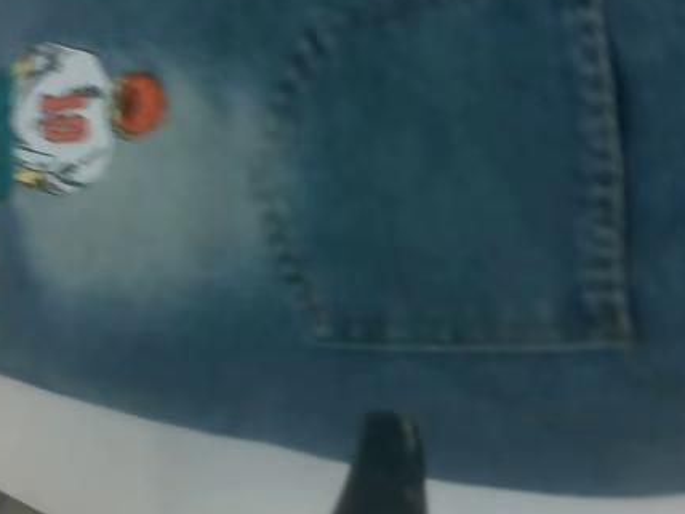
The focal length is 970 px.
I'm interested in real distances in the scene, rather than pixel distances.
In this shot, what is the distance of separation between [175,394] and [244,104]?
11.5 cm

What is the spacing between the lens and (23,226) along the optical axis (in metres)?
0.423

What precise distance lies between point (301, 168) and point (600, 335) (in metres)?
0.116

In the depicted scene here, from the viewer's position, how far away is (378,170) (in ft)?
1.038

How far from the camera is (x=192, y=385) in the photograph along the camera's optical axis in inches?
14.58

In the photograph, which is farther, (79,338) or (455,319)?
(79,338)

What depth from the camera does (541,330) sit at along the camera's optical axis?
0.286 m

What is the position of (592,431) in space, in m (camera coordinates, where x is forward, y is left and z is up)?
(0.282, -0.071, -0.049)

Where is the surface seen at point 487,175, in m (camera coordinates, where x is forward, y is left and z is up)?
(0.294, -0.043, 0.025)

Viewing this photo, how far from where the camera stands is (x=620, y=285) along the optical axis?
0.272m

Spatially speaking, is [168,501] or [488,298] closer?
[488,298]

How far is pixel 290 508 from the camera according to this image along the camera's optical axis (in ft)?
1.154

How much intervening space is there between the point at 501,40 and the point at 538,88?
0.064 ft

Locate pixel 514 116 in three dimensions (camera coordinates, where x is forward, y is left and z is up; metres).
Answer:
(0.287, -0.051, 0.042)

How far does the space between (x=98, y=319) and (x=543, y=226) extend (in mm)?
197

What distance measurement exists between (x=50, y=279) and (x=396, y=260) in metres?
0.173

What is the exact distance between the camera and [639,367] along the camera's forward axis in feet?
0.890

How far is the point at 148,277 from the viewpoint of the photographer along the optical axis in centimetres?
37.9

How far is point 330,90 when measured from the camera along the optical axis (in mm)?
326

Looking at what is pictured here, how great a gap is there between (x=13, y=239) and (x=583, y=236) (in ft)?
0.856
